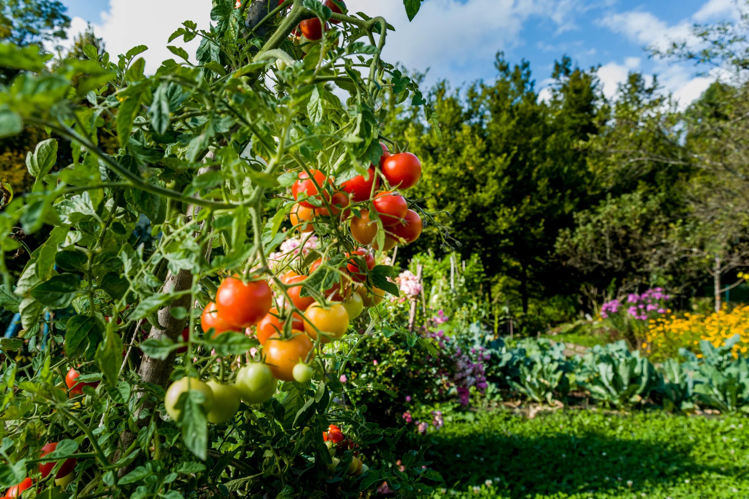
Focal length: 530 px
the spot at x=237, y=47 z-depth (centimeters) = 91.7
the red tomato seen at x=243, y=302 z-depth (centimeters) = 60.0
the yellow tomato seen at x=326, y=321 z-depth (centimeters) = 64.8
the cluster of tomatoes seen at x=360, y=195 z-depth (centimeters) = 78.7
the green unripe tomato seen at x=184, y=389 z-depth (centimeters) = 56.4
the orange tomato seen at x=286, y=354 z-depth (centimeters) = 62.3
